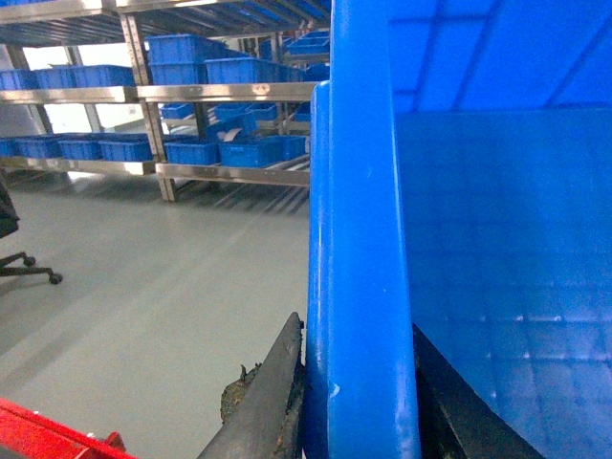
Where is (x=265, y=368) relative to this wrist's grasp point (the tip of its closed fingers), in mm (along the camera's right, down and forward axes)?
(-19, 5, -18)

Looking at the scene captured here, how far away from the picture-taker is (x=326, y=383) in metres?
0.070

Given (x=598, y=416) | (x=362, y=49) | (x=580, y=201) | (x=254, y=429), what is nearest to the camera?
(x=254, y=429)

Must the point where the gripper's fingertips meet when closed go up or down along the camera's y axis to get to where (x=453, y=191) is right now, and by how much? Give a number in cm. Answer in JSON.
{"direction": "up", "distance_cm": 5.4}

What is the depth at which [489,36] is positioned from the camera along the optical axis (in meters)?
0.217

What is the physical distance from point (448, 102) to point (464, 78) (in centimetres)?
2.3

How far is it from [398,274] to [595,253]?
22.6 cm

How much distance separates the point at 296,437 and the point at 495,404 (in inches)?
9.06

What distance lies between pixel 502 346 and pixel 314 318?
18.7 cm

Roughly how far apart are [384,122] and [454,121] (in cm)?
21.1

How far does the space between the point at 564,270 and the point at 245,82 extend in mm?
2017

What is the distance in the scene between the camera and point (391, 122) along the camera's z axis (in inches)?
3.60

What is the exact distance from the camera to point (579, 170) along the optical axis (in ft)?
0.842

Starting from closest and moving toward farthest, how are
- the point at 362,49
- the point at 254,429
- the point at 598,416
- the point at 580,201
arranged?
1. the point at 254,429
2. the point at 362,49
3. the point at 598,416
4. the point at 580,201

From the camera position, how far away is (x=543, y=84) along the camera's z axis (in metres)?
0.252

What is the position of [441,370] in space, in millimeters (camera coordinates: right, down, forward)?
(25, 27, 77)

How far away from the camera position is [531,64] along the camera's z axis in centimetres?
23.8

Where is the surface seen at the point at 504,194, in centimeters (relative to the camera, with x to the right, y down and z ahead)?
(12.6, -2.9, 25.8)

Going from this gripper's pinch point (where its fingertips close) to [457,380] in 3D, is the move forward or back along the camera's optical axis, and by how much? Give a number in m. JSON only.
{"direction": "back", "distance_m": 0.026}

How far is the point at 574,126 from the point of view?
26.6 cm

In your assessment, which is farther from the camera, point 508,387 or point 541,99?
point 541,99

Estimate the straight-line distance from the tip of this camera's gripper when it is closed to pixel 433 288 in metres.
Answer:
0.151

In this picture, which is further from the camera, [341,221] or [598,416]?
[598,416]

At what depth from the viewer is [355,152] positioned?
0.290 feet

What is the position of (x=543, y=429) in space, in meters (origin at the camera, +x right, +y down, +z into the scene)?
(0.120, 0.101, 0.202)

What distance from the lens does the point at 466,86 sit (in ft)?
0.834

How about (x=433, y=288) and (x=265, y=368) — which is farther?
(x=433, y=288)
